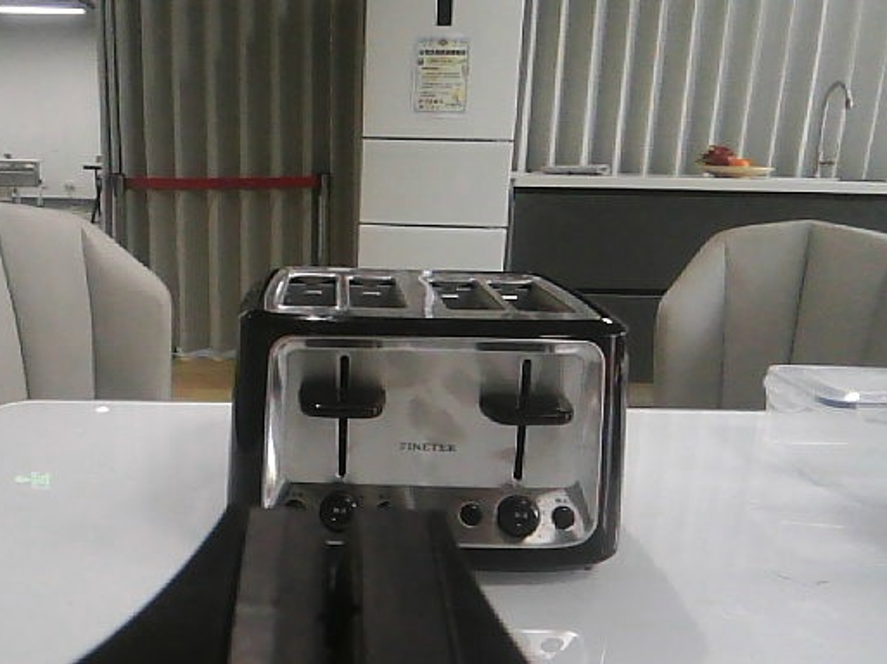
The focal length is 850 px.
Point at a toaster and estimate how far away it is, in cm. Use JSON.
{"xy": [457, 393], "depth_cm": 53.8}
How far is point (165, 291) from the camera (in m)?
1.680
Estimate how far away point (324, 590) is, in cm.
9.9
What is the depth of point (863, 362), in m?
1.598
